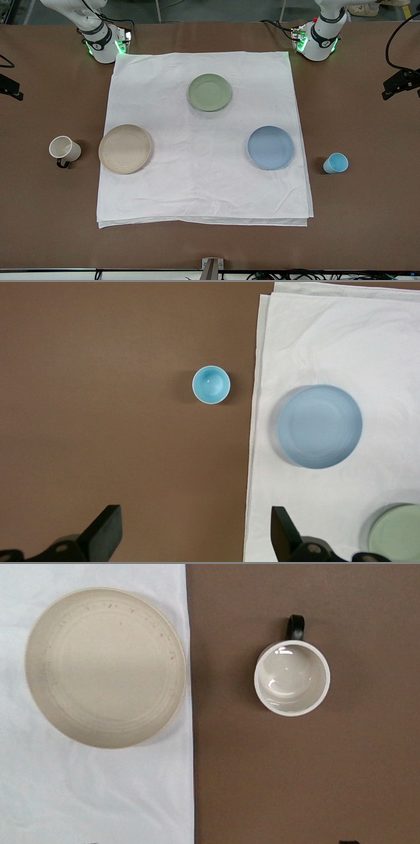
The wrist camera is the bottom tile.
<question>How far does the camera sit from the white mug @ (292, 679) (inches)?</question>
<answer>23 in</answer>
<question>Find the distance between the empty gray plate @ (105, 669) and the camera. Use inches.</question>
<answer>23 in</answer>
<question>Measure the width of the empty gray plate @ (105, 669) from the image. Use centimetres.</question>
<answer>23 cm</answer>
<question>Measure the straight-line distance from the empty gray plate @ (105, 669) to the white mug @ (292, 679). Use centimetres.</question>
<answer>27 cm</answer>
